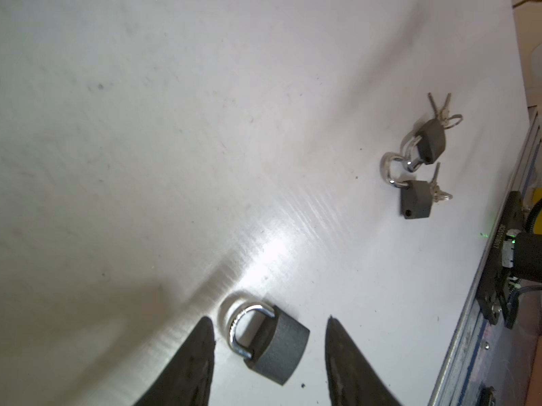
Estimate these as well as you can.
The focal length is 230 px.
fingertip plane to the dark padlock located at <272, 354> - 14 mm
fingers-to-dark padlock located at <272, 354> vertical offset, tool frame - 35 mm down
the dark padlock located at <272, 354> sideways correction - 2 mm to the right
